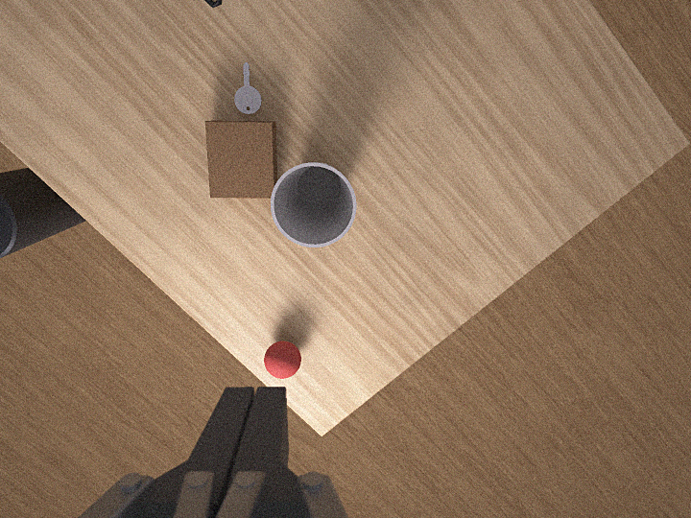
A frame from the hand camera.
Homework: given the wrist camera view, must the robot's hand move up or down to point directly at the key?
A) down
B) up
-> B) up
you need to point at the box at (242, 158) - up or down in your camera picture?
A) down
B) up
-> B) up
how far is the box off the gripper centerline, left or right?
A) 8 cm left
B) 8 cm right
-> A) 8 cm left
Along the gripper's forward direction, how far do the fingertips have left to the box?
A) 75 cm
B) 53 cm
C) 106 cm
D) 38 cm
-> D) 38 cm
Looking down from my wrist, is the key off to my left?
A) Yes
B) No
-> A) Yes
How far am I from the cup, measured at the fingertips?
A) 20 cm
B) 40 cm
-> B) 40 cm
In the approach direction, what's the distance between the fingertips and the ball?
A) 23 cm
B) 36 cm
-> B) 36 cm
